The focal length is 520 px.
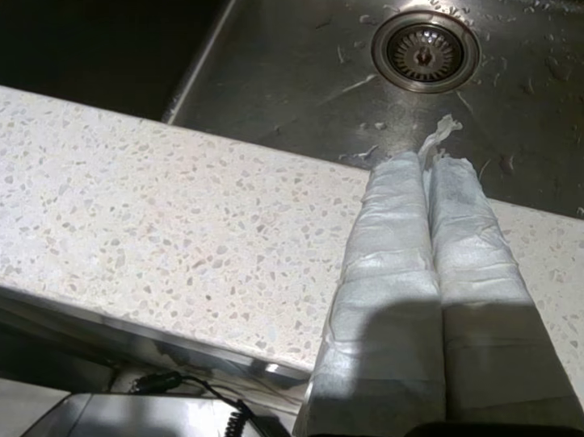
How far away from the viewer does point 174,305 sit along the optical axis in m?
0.236

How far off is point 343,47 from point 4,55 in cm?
33.0

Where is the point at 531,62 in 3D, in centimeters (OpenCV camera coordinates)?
(26.0, -17.1, 52.8)

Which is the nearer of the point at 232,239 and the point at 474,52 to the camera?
the point at 232,239

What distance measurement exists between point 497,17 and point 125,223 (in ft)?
1.616

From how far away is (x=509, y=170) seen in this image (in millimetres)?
477

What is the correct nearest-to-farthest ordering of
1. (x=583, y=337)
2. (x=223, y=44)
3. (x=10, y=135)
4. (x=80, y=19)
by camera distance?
1. (x=583, y=337)
2. (x=10, y=135)
3. (x=80, y=19)
4. (x=223, y=44)

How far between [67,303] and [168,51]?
1.195ft

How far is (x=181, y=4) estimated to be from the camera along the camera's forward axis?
546 mm

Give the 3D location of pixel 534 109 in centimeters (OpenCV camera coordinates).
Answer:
(25.0, -11.3, 50.2)

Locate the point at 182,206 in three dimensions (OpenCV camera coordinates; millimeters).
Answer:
(-50, -6, 256)

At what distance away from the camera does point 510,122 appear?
0.500m

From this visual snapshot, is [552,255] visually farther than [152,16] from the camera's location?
No

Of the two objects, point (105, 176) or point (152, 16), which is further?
point (152, 16)

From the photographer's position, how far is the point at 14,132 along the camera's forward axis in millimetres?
288

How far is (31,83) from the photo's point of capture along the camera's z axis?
0.395m

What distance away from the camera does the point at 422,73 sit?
54.3cm

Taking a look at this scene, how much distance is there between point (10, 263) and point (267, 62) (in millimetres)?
393

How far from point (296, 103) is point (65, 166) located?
0.314m

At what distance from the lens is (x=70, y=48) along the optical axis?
42.5 cm

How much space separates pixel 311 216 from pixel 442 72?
36.7cm

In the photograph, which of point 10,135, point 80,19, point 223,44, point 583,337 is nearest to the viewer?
point 583,337

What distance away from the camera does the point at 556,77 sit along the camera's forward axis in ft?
1.689
